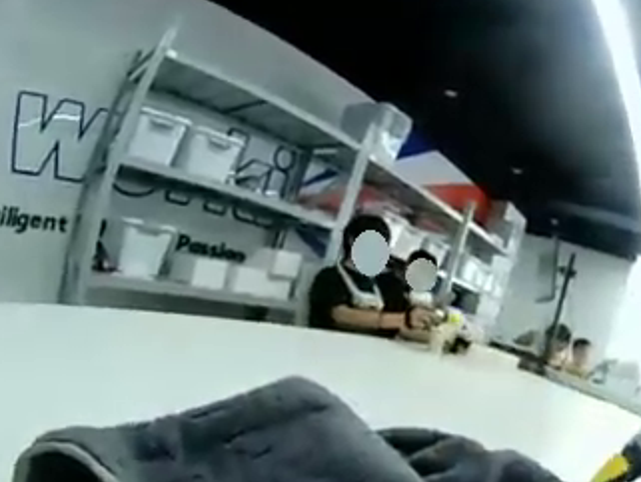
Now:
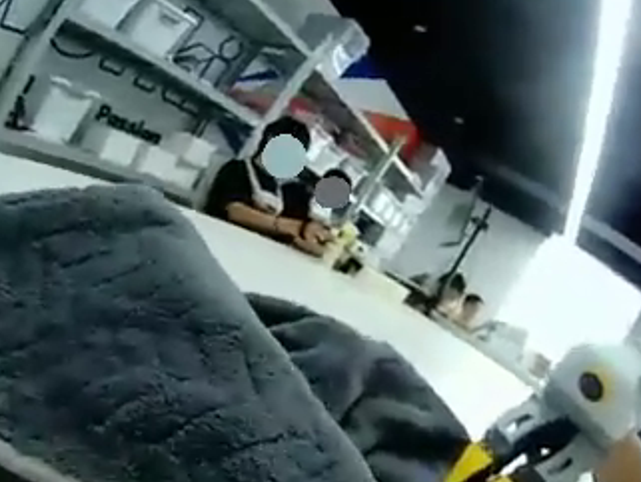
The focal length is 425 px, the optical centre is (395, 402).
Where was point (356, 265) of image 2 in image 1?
[463, 343]
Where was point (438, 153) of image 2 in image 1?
[509, 207]
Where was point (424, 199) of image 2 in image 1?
[509, 256]
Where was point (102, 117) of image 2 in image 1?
[183, 246]
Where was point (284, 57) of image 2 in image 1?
[337, 154]
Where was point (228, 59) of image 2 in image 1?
[285, 168]
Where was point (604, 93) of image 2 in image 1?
[636, 104]
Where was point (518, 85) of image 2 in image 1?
[558, 120]
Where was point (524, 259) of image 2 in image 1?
[617, 289]
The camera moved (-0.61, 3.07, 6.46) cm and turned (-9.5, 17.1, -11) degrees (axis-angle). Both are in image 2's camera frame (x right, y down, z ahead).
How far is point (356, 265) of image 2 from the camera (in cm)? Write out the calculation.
Same point in image 1: (463, 343)
Lens distortion: small
Without the rotation = (463, 343) rotated by (9.5, -17.1, 11) degrees = (353, 272)
Shift in y = 272 − 265 = 7 px, too small to triangulate
Estimated depth ≈ 157.2 cm
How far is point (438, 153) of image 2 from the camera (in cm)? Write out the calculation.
Same point in image 1: (509, 207)
Lens distortion: too large to triangulate
Estimated depth ≈ 485.9 cm
